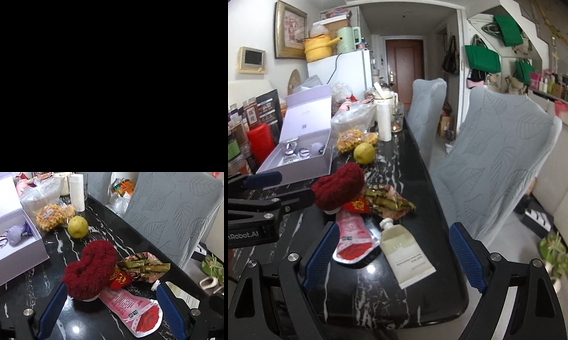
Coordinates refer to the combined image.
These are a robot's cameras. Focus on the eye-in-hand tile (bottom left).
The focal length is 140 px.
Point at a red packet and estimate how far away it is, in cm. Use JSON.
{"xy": [120, 278], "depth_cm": 22.9}
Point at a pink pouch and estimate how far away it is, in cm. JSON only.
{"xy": [131, 310], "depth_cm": 20.3}
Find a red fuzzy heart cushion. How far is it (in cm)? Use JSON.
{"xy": [89, 269], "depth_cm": 20.1}
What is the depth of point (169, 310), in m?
0.084
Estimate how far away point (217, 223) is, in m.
1.139
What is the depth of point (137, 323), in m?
0.187
